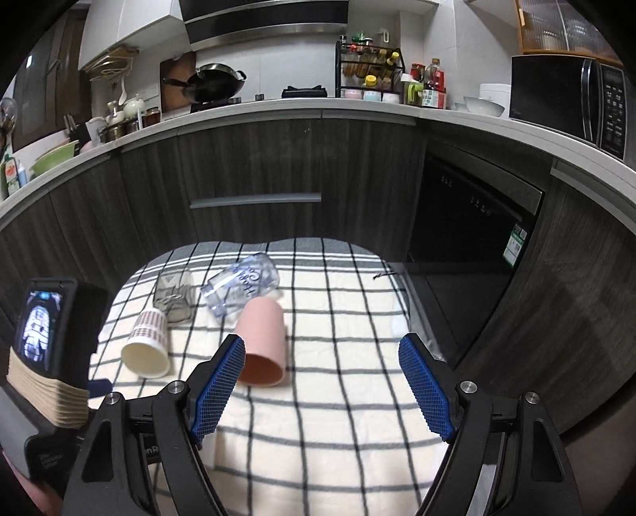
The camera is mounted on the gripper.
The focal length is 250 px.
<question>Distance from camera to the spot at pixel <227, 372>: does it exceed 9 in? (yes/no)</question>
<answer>no</answer>
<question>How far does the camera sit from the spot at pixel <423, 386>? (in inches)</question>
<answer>The camera is 3.3 in from the spot at pixel <423, 386>.</answer>
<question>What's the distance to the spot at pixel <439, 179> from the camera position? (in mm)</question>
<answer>Close to 724 mm.</answer>
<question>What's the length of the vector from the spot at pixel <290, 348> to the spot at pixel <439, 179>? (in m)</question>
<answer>About 0.729 m.</answer>
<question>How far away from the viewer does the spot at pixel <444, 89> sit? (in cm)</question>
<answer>It's roughly 68.1 cm from the lens.</answer>
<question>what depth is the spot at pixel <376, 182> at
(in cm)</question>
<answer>Roughly 93.2 cm from the viewpoint.</answer>
